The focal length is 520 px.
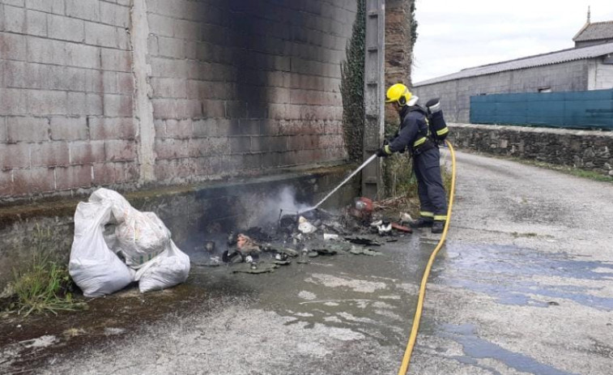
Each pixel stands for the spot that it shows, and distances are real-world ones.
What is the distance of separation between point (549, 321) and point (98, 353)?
3034 mm

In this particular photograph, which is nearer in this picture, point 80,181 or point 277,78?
point 80,181

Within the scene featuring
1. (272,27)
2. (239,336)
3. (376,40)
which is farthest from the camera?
(376,40)

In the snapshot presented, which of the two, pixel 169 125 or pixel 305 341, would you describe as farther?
pixel 169 125

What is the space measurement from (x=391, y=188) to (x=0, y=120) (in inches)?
230

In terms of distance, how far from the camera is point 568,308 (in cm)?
394

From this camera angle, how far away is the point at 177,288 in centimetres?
443

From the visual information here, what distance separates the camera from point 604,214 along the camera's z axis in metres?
7.77

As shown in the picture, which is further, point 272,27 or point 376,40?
point 376,40

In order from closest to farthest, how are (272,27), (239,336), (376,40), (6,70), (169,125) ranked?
(239,336) < (6,70) < (169,125) < (272,27) < (376,40)

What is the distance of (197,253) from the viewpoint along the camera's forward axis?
18.0ft

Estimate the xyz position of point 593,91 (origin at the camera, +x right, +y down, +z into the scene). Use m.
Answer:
(7.38, -2.45, 13.38)

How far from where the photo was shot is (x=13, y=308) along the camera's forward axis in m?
3.88

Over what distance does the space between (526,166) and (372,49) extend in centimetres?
828

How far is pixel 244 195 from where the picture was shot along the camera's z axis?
6.16 m

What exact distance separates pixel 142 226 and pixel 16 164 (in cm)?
108

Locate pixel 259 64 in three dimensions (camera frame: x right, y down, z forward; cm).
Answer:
(-59, -153, 650)

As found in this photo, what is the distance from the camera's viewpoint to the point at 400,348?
3.23 m

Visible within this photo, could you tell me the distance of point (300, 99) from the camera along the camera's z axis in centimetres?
738

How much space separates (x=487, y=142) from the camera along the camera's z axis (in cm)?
1812

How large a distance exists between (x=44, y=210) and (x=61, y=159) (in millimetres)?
512

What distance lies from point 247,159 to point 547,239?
3.75m

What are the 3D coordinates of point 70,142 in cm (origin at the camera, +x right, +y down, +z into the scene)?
(-205, -39, 453)
